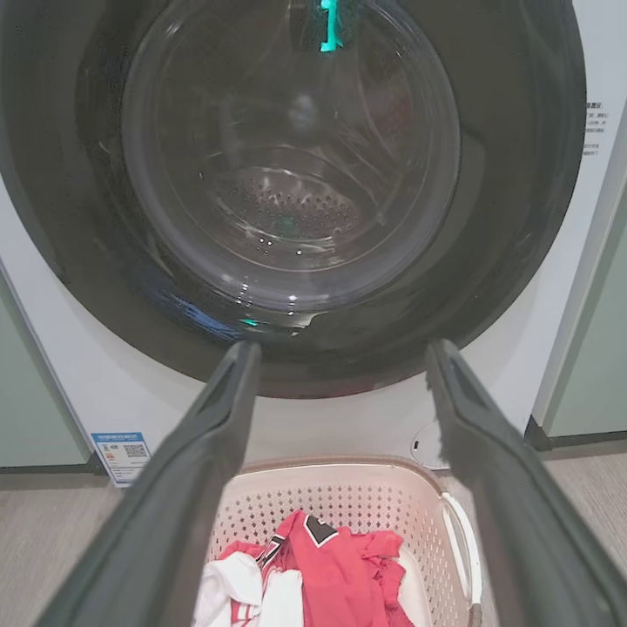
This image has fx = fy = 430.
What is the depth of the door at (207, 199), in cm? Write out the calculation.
Actual size ≈ 48.1 cm
Edge pixels: (11, 199), (569, 199)
Size in the image = 569 - 11 = 558 px
Distance from the camera = focal length · actual size / size in the image = 430 · 48.1 / 558 = 37.1 cm
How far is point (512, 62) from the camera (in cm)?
32.7
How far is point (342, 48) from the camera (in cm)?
36.2
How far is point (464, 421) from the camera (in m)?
0.08
